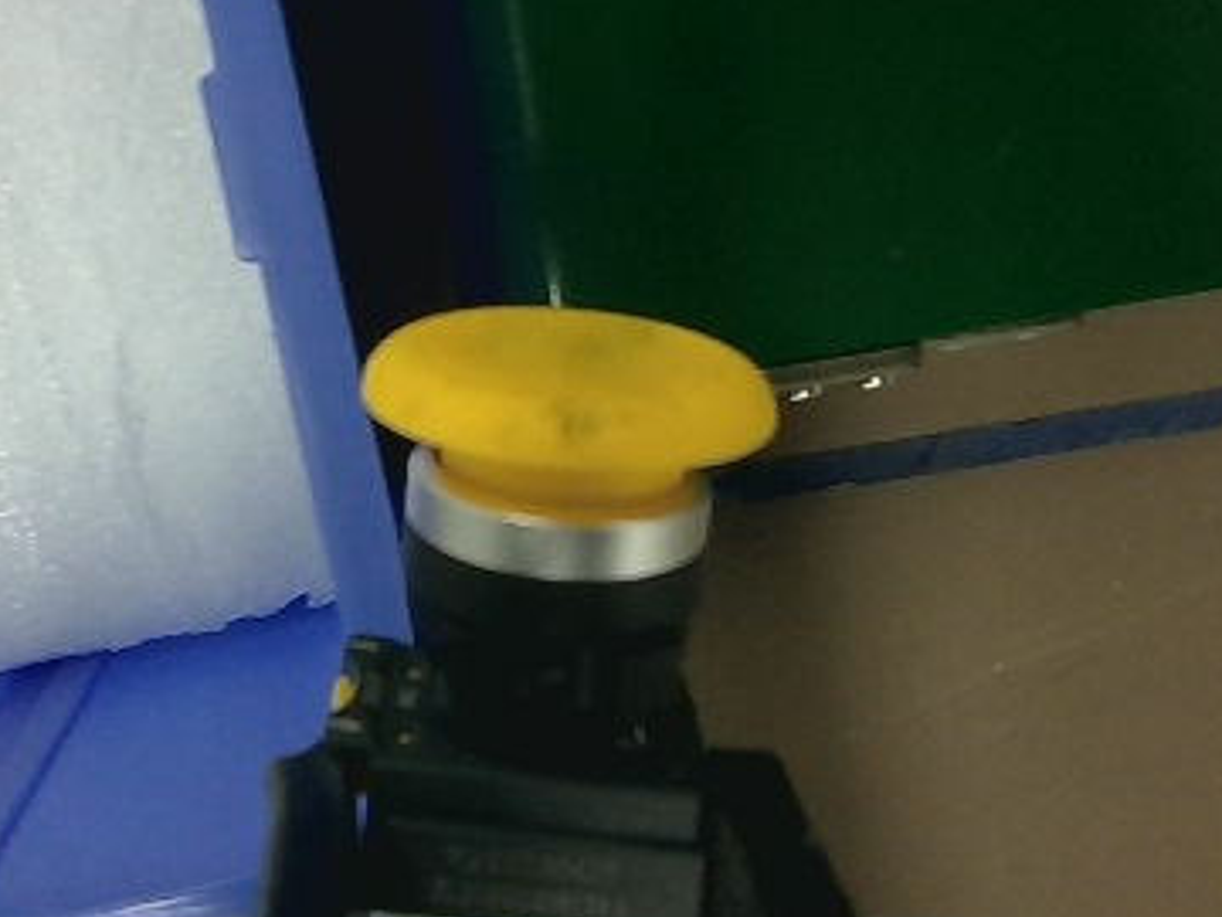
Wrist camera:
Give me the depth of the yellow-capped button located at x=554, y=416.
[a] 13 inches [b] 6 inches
b

